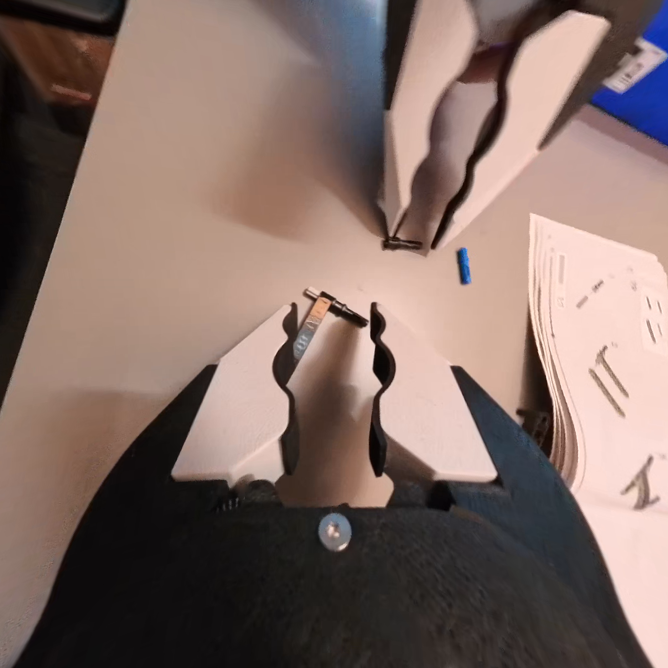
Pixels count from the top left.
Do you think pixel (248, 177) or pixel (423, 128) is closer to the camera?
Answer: pixel (423, 128)
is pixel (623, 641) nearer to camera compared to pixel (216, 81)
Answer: yes
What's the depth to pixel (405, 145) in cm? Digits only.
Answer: 13.9
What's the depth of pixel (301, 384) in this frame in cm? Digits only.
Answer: 15.5
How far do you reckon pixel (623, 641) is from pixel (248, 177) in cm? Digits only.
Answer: 20.5
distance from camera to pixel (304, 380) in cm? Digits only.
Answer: 15.5
